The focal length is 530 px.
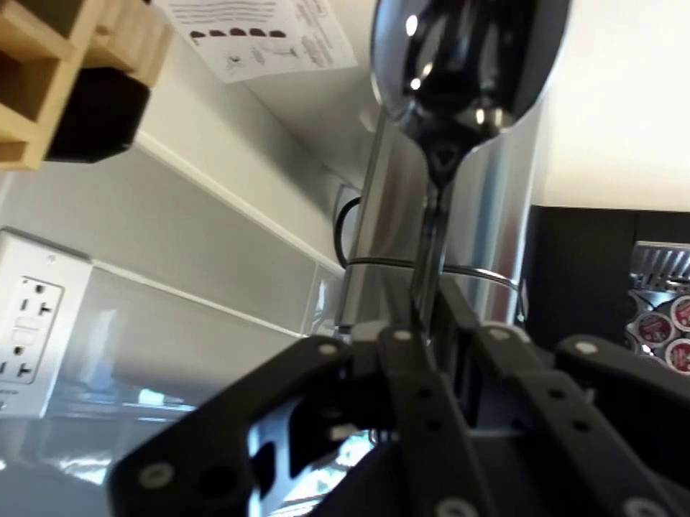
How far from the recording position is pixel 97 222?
378 mm

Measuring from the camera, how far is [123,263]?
40.1cm

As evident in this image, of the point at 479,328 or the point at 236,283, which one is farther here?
the point at 236,283

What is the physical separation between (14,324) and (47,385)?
5.1 centimetres

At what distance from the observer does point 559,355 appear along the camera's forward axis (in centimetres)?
12.4

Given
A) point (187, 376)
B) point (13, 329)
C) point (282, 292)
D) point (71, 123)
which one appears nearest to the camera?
point (71, 123)

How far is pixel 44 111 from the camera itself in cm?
19.6

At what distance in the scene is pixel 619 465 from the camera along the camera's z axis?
0.259ft

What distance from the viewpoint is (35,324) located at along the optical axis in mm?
338

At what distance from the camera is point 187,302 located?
467mm

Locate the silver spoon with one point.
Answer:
(462, 87)

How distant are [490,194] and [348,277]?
0.367 feet

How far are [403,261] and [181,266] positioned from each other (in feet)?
0.688

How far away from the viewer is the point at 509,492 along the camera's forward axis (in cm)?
8.4

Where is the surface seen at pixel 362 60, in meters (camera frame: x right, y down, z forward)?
(0.014, -0.157, 0.421)

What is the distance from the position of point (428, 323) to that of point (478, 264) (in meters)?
0.193

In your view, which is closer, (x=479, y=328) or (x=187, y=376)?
(x=479, y=328)

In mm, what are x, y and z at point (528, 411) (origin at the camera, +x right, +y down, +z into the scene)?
(33, 27, 95)
